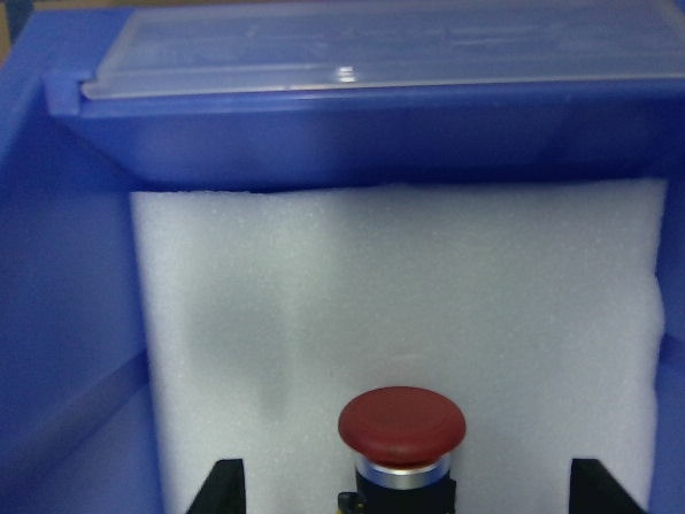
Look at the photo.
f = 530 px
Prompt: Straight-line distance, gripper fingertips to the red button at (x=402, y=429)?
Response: The distance separating the red button at (x=402, y=429) from the fingertips is 16 millimetres.

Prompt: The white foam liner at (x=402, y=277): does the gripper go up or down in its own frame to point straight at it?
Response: To aim directly at the white foam liner at (x=402, y=277), the end effector must shift, in its own frame, up.

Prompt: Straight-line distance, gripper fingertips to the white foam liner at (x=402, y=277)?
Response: The distance separating the white foam liner at (x=402, y=277) from the fingertips is 59 millimetres.

